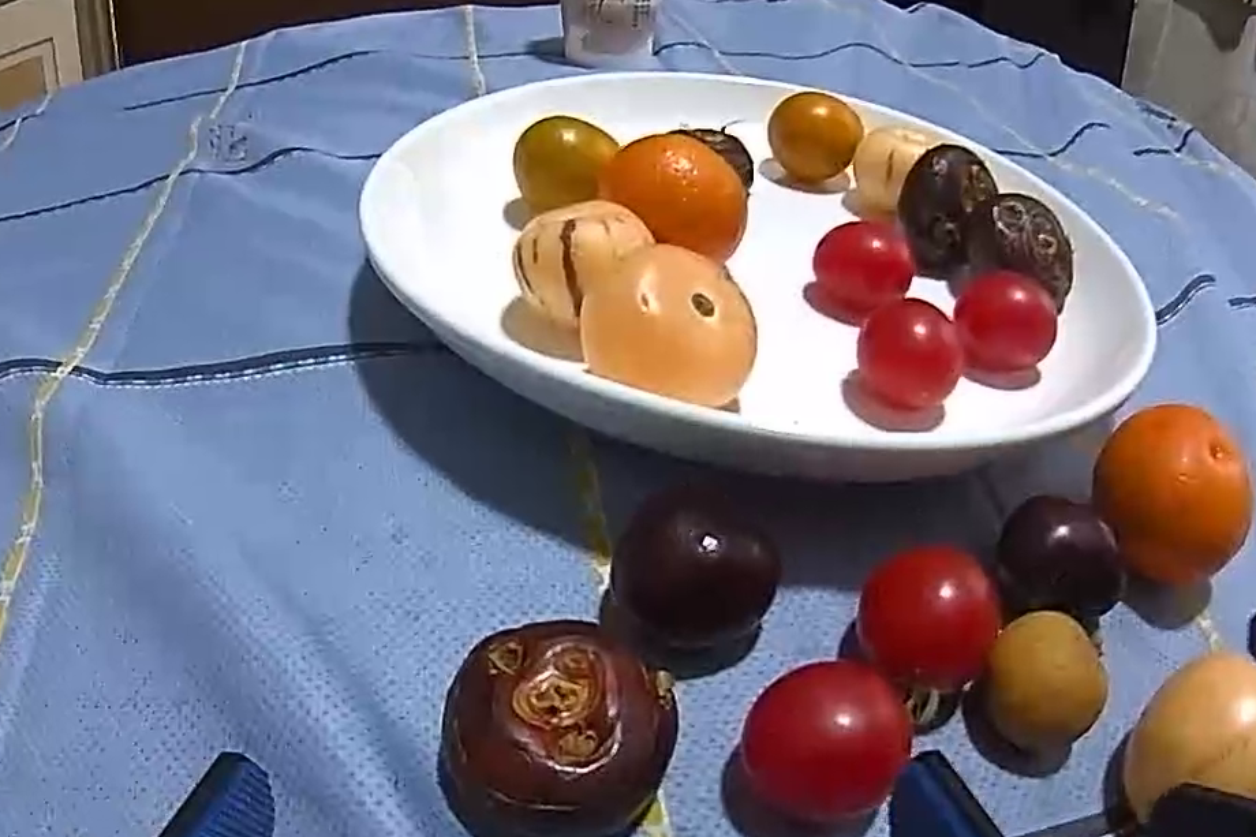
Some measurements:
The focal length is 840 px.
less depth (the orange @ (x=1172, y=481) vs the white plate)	the orange
